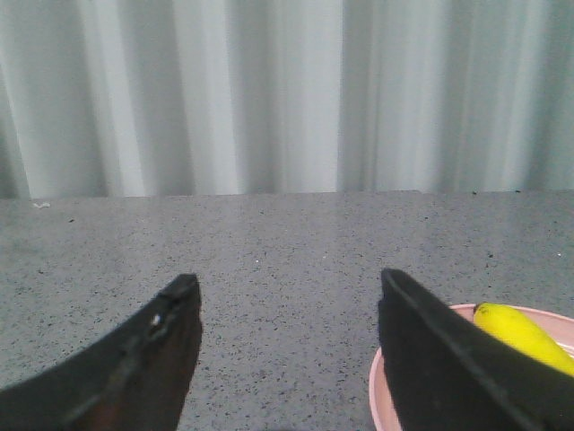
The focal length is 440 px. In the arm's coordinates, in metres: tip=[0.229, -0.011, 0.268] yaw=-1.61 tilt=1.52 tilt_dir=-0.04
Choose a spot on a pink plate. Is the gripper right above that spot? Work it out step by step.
Pink plate: pixel (380, 394)
Spot straight below the gripper: below the picture
Error right in the picture ≈ 0.068 m
Error up in the picture ≈ 0.116 m
Picture right, in the arm's axes = (cos(yaw), sin(yaw)) = (cos(-1.61), sin(-1.61)) = (-0.039, -0.999)
Picture up, in the arm's axes = (-sin(yaw), cos(yaw)) = (0.999, -0.039)
Move = error right · picture right + error up · picture up = 0.068 · (-0.039, -0.999) + 0.116 · (0.999, -0.039) = (0.113, -0.072) m
New position = tip + move = (0.229, -0.011) + (0.113, -0.072) = (0.342, -0.083) m
Distance to move = √(0.113² + (-0.072)²) = 0.134 m
Lined up (within 0.02 m)? 0.134 ≥ 0.02, so no
